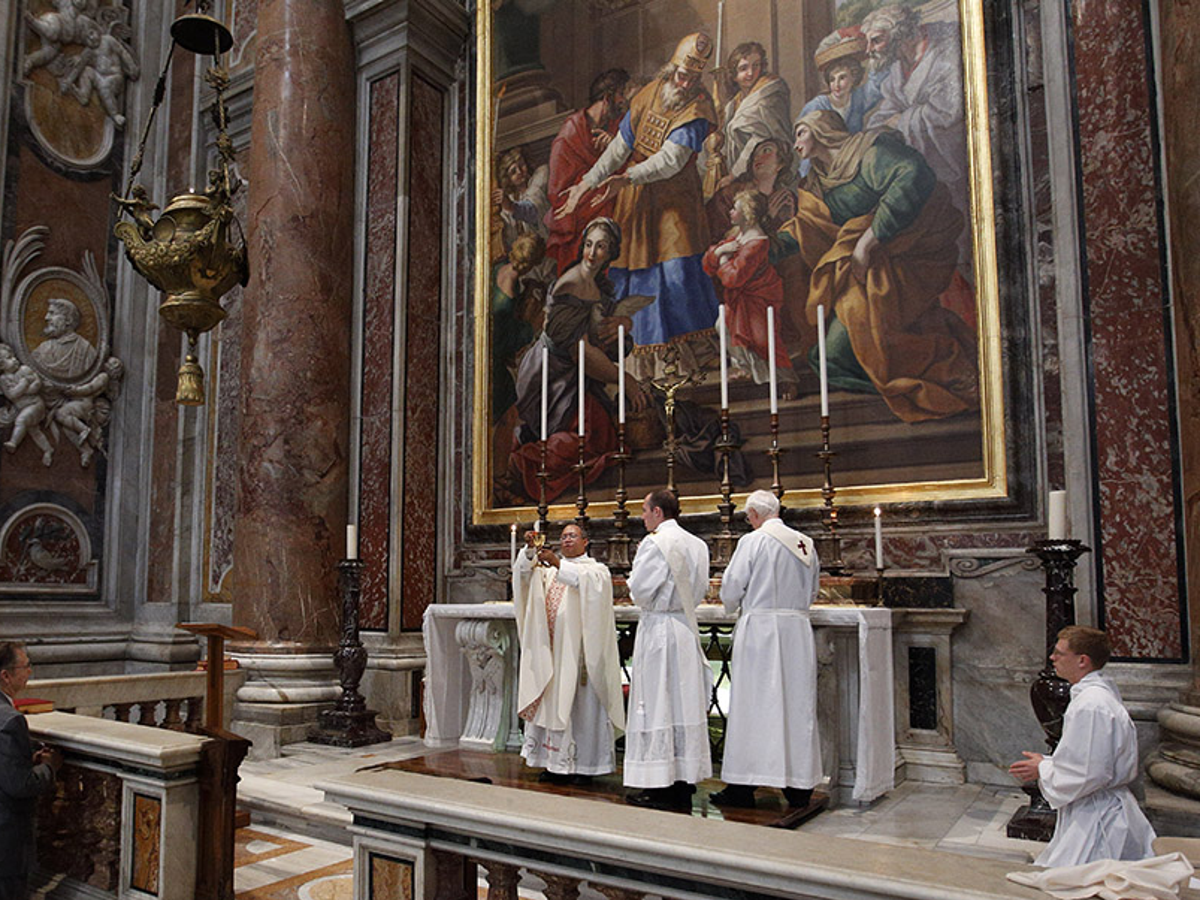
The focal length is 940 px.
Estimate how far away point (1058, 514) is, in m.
4.52
